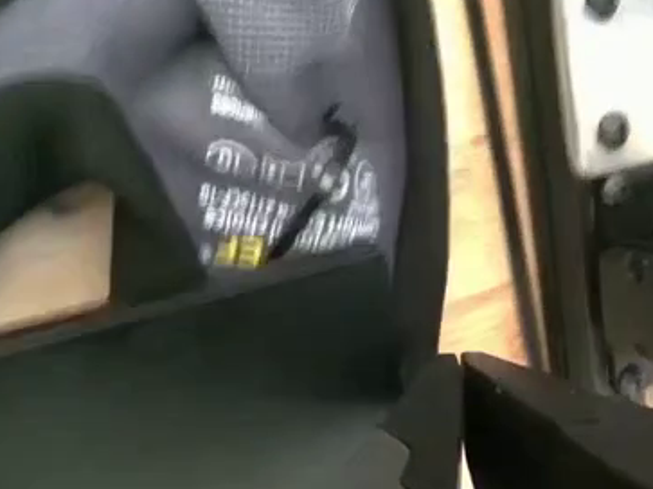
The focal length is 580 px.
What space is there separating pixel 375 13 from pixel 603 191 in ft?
0.236

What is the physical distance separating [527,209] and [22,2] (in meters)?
0.126

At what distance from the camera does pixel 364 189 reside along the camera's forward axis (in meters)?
0.134

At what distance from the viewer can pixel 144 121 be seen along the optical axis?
0.379ft

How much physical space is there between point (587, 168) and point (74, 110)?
0.113m

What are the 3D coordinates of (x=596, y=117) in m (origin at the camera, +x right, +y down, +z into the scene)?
(0.067, -0.032, 0.139)

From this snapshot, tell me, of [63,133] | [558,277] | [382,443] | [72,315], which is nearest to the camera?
[382,443]

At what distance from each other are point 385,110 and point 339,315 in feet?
0.158

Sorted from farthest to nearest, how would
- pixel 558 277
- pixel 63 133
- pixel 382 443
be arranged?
pixel 558 277 > pixel 63 133 > pixel 382 443

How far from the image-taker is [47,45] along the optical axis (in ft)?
0.350

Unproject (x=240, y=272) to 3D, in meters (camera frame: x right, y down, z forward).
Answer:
(-0.018, 0.006, 0.128)

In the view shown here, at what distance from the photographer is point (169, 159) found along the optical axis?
0.119 m

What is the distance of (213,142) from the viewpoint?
0.396ft

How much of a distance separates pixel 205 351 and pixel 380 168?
56mm

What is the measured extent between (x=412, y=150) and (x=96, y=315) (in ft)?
0.258

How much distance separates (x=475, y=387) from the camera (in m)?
0.087

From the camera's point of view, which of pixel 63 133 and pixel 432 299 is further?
pixel 432 299

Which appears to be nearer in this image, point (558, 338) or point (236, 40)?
point (236, 40)

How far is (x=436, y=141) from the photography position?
0.138 meters

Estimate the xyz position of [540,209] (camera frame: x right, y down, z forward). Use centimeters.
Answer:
(6.1, -1.0, 16.1)

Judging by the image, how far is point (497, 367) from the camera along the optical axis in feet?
0.291

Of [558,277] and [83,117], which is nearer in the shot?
[83,117]

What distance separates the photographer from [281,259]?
130mm
